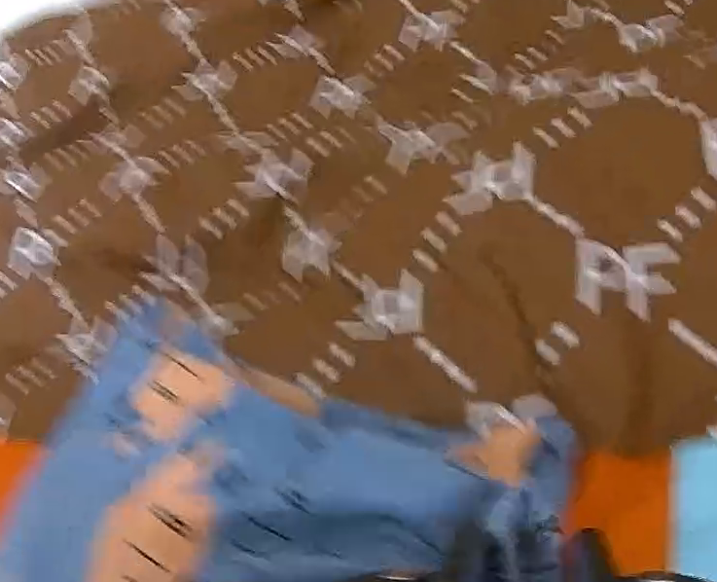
**Question:** Report the depth value at the spot at (172, 243).
**Answer:** 39.7 centimetres

**Question:** What distance is the spot at (507, 416) from the camera at?
**Answer:** 23.9 centimetres

**Question:** Tell me how far into the scene the spot at (13, 85) sits, measured from the camera.
**Answer:** 52.1 centimetres

